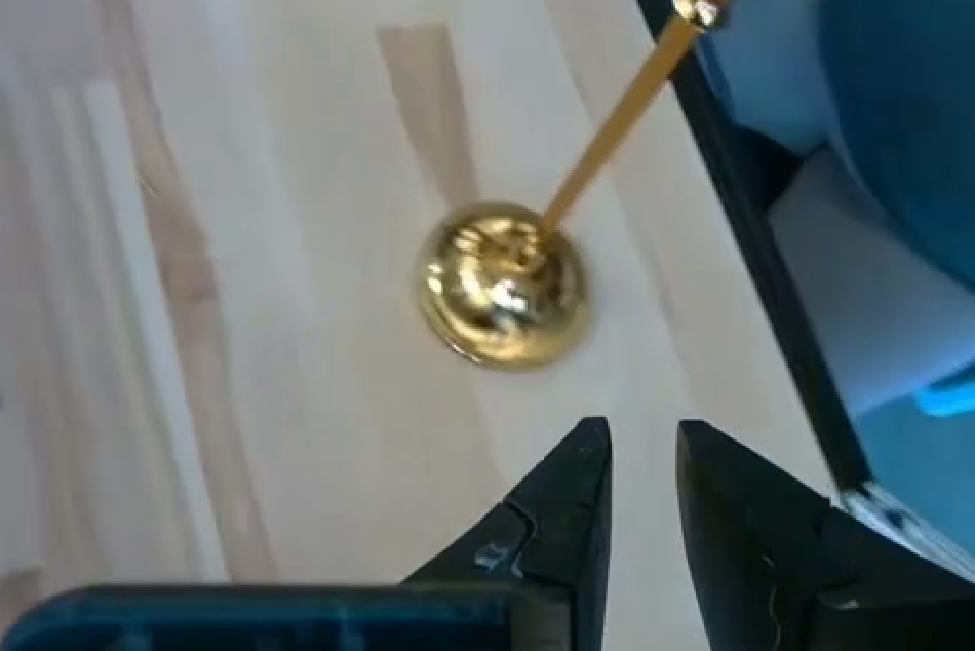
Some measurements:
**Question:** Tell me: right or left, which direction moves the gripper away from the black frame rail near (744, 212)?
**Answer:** Left

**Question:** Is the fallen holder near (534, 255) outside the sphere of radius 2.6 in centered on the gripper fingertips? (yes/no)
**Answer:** Yes

